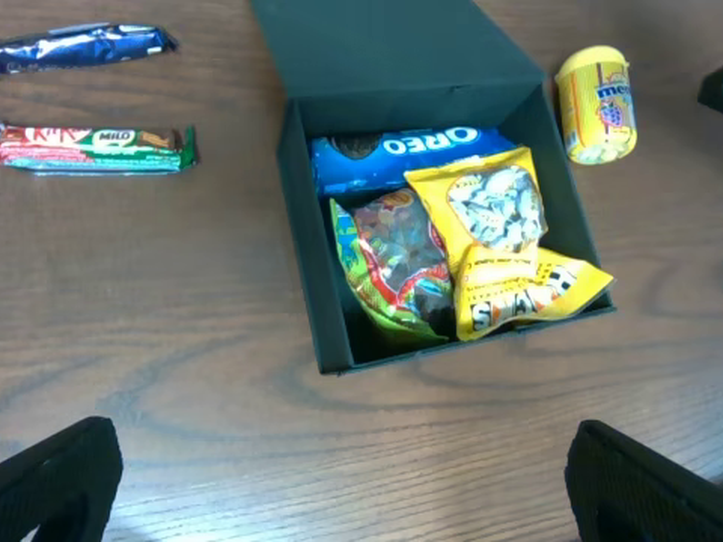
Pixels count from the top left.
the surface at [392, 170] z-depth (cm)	37
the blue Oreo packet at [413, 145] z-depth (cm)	37
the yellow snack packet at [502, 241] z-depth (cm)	36
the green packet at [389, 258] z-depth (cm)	36
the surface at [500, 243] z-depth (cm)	36
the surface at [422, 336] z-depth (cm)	35
